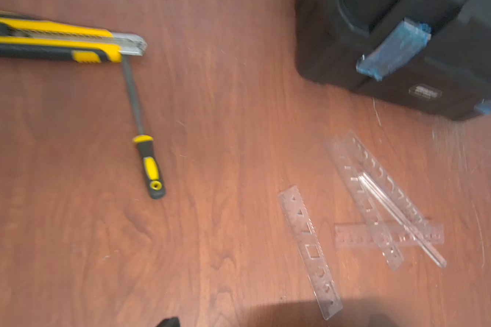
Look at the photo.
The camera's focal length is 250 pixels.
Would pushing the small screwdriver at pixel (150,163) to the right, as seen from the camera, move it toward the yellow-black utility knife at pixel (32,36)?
no

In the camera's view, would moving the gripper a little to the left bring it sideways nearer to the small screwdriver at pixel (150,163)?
yes

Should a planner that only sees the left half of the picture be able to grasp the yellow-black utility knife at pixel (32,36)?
yes

